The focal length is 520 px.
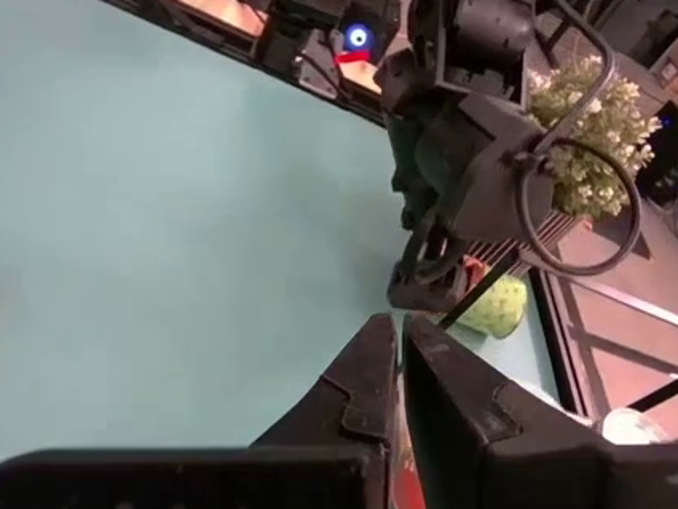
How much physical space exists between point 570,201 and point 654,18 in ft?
13.904

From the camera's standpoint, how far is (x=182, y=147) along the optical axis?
20.14 inches

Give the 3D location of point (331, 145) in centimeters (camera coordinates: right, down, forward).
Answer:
(-0.9, -13.0, 62.4)

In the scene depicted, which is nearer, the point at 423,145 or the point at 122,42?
the point at 423,145

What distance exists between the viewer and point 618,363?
1.875 meters

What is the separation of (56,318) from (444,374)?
13.57 inches

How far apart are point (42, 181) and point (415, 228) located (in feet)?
0.970

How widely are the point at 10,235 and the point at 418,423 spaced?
38.3cm

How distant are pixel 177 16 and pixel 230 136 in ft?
0.600

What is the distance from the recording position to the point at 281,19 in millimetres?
597

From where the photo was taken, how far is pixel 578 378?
0.519 meters

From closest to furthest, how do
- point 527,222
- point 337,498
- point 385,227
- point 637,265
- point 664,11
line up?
point 337,498 < point 527,222 < point 385,227 < point 637,265 < point 664,11

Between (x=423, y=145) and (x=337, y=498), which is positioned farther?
(x=423, y=145)

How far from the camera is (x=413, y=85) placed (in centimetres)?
34.1

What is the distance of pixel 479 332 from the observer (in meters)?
0.522

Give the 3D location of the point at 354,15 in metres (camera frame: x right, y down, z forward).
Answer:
(0.018, -0.267, 0.579)

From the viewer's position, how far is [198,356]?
37.8 centimetres

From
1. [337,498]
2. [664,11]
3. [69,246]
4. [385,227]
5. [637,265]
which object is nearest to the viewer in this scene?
[337,498]

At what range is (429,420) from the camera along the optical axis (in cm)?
8.0

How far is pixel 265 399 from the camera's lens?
1.241ft

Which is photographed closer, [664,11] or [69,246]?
[69,246]

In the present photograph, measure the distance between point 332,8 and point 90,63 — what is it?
257 millimetres

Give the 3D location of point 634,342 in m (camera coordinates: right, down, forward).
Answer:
(1.169, 0.347, 2.004)
